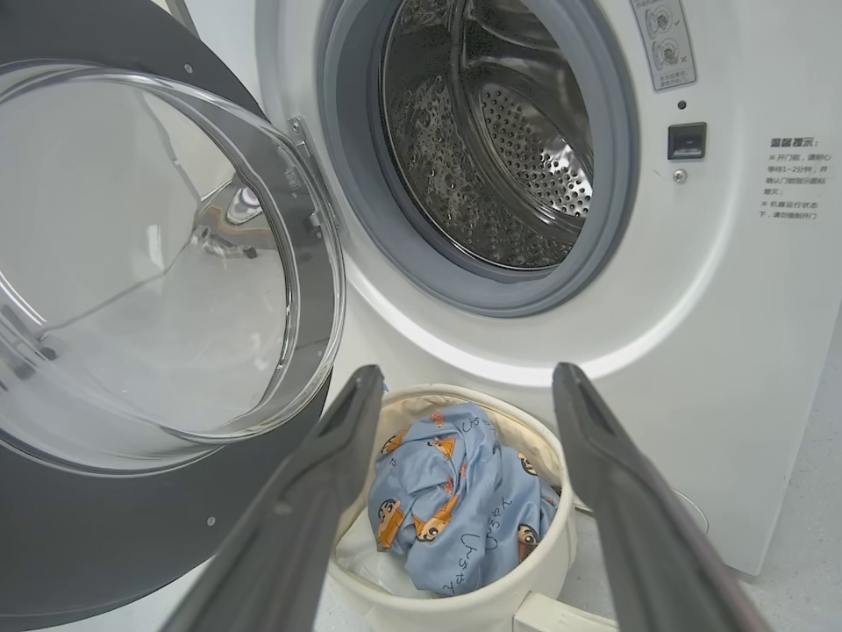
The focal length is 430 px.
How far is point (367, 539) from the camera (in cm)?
44.1
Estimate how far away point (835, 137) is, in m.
0.199
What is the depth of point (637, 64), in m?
0.247
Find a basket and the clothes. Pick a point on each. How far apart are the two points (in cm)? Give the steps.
Basket: pixel (452, 606), depth ≈ 30.4 cm
Clothes: pixel (460, 500), depth ≈ 38.7 cm
Difference in the image plane ≈ 4.1 cm
Depth difference = 38.7 - 30.4 = 8.3 cm
Distance = √(difference in the image plane² + depth difference²) = √(4.1² + 8.3²) = 9.3 cm
